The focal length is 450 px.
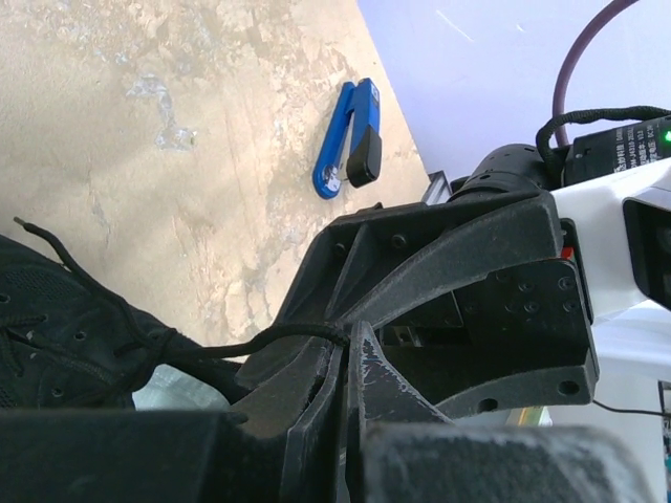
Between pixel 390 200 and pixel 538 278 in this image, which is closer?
pixel 538 278

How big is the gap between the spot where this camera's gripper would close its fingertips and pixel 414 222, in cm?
5.2

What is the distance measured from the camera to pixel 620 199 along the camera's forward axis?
0.154m

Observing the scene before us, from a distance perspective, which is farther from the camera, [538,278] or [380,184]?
[380,184]

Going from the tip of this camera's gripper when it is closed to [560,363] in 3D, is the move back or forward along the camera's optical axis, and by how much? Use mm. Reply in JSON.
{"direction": "forward", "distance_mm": 19}

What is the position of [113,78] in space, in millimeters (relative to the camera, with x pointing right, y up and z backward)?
(-146, 115, -309)

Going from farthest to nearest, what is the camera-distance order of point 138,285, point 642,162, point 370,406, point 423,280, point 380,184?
1. point 380,184
2. point 138,285
3. point 642,162
4. point 423,280
5. point 370,406

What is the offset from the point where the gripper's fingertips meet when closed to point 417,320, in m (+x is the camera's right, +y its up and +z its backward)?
(0.032, -0.004, -0.049)

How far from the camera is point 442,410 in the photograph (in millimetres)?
176

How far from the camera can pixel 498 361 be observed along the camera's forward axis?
178 millimetres

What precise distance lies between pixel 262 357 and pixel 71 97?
0.228 m

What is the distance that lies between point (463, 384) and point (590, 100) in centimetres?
49.6

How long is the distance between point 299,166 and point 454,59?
27.7cm

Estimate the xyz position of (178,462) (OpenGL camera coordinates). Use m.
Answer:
(-0.011, -0.015, -0.032)

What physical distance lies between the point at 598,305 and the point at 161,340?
188mm

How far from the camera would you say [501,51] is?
53.7 cm

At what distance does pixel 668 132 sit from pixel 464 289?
12.3 centimetres

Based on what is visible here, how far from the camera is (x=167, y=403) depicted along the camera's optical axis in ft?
0.851

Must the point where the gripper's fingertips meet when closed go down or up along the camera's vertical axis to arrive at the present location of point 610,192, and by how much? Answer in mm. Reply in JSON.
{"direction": "up", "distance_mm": 48}

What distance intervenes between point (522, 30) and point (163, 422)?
599 millimetres

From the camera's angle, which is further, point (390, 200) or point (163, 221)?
point (390, 200)

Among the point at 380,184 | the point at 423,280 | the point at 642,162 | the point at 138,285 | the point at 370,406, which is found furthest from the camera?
the point at 380,184

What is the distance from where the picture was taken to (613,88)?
0.506 meters

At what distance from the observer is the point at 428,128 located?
0.644 metres

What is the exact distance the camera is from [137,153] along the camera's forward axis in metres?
0.317

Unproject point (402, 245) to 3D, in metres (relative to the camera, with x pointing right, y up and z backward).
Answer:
(0.027, 0.002, -0.178)

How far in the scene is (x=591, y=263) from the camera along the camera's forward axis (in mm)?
163
